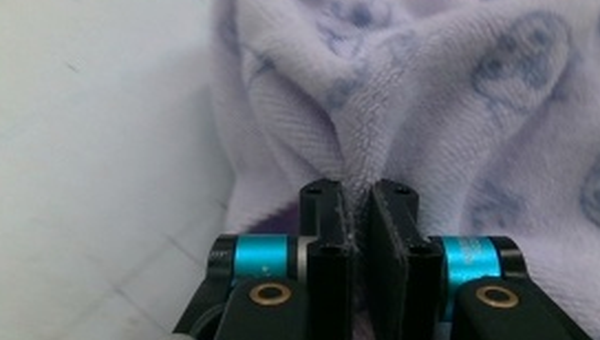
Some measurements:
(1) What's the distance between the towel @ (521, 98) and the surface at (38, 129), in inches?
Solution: 5.4 in or so.
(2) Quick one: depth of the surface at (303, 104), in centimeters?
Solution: Estimated at 11.6 cm.
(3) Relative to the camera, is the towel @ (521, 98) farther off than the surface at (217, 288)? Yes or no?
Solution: yes
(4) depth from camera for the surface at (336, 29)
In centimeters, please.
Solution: It's 13.1 cm away.
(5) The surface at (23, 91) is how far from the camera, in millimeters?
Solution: About 155 mm.
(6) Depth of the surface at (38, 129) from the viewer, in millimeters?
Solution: The depth is 147 mm.
